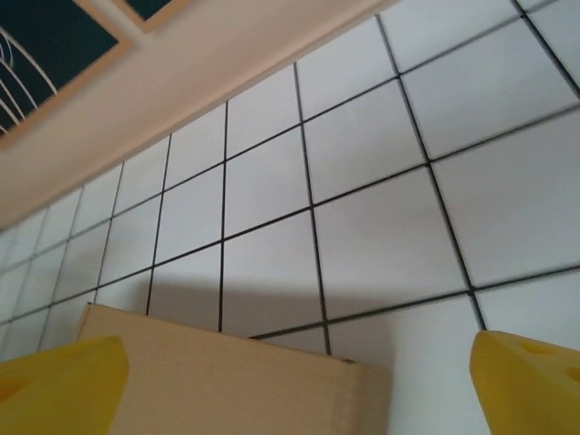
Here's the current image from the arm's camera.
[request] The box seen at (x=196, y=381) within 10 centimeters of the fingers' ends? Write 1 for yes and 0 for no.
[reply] 0
